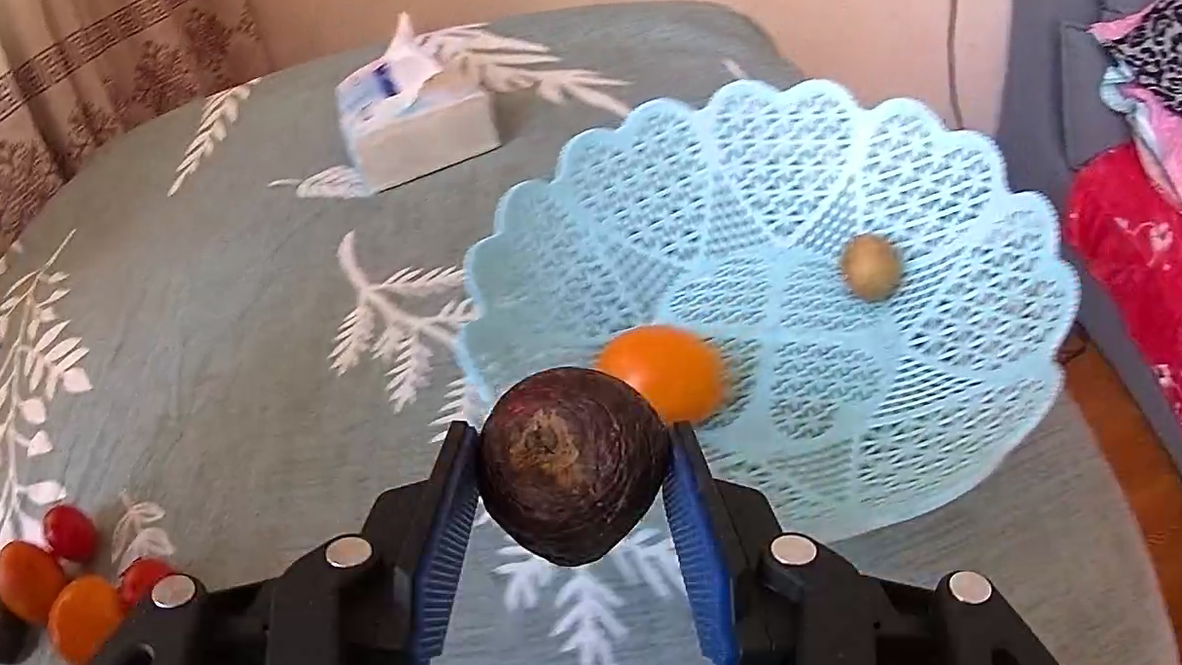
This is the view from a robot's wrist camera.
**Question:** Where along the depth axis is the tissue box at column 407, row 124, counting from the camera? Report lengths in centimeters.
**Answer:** 35.5

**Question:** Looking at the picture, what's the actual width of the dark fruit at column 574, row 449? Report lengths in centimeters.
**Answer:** 3.5

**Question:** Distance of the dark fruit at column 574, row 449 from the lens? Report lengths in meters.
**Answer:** 0.104

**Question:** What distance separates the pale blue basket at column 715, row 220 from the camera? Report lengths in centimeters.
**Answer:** 27.5

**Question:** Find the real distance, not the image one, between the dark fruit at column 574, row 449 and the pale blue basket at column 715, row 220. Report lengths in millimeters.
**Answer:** 194

